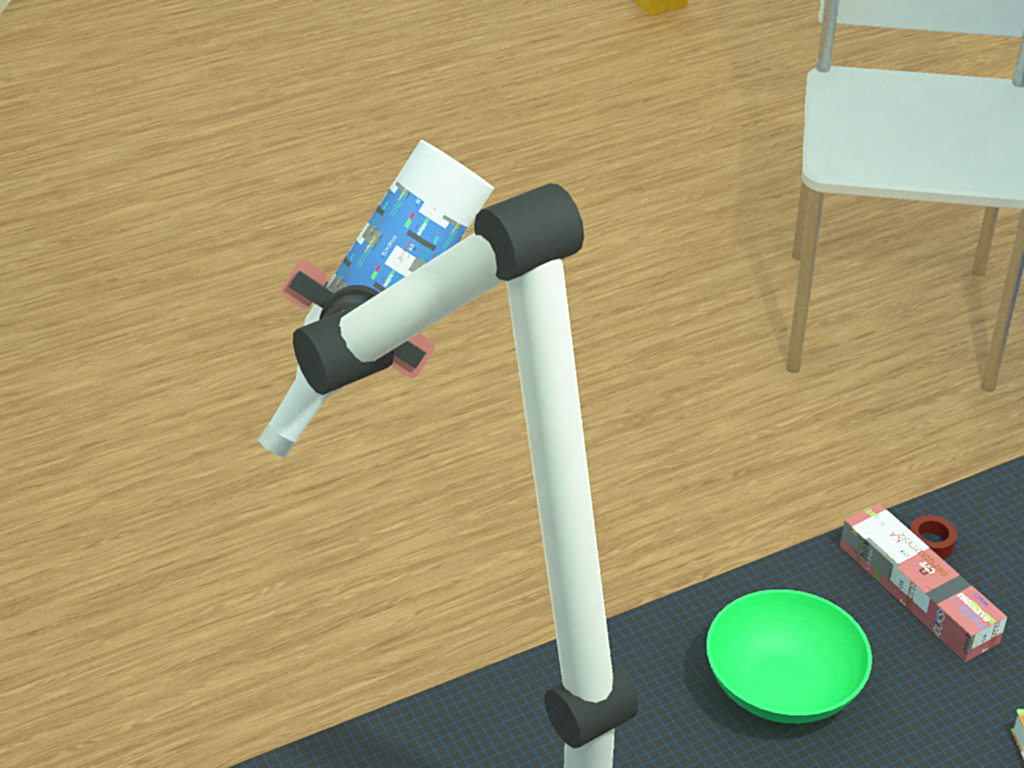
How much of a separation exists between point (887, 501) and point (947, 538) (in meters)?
1.376

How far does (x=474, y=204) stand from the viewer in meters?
1.480

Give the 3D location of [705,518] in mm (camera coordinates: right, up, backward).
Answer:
(349, -242, -3106)

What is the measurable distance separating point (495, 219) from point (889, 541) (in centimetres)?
75.5

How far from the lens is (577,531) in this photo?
1300 mm

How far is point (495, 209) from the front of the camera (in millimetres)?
1172

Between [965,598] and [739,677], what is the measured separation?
0.240 meters

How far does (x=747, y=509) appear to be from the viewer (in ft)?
10.246

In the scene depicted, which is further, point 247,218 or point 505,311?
point 247,218

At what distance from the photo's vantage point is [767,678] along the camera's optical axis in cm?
166.1

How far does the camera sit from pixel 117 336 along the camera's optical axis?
350.7 centimetres

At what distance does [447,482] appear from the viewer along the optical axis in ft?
10.428

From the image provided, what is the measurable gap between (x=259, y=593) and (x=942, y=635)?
1539mm

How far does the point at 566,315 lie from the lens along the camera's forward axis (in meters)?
1.222

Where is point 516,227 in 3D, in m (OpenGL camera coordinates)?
(0.003, 0.106, -1.164)

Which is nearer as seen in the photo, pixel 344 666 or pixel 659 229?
pixel 344 666
